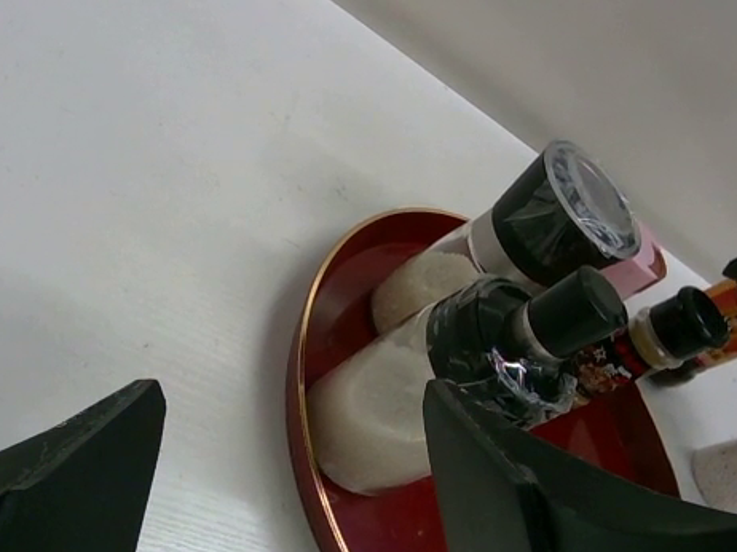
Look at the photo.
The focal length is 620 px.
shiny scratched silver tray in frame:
No
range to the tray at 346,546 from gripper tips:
155 millimetres
